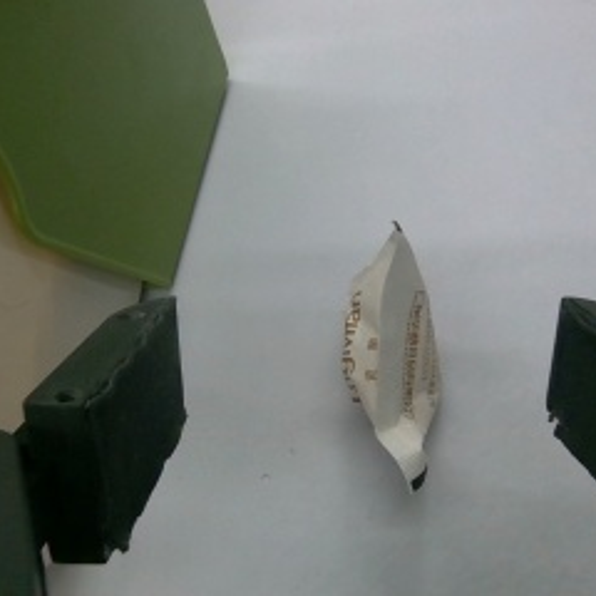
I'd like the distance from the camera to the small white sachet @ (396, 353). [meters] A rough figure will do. 0.14 m.
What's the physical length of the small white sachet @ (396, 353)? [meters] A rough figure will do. 0.05 m.
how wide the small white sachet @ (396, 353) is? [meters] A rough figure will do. 0.03 m.
